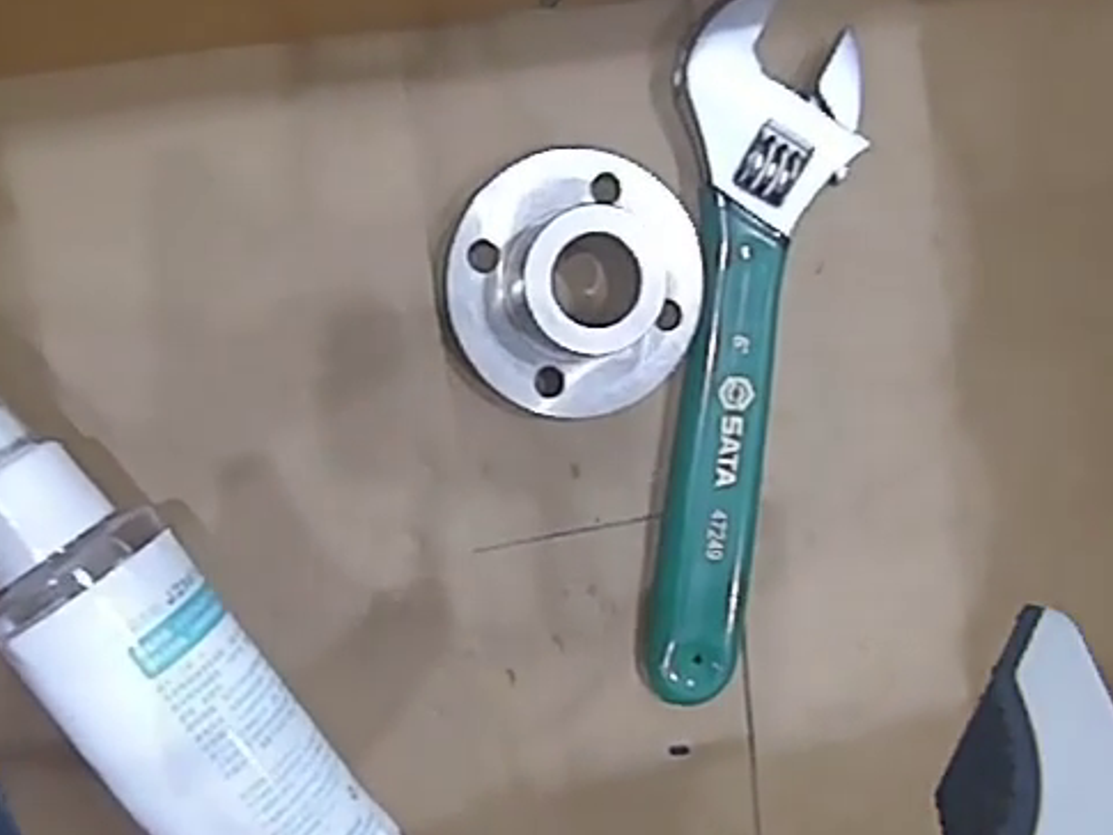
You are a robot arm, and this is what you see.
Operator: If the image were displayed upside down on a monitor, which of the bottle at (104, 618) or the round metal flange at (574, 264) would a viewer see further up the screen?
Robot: the bottle
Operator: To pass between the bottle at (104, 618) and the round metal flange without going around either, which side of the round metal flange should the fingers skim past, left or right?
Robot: left
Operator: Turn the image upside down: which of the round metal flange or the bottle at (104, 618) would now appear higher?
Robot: the bottle
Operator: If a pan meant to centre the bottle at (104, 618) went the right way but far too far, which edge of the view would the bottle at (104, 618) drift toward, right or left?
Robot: right
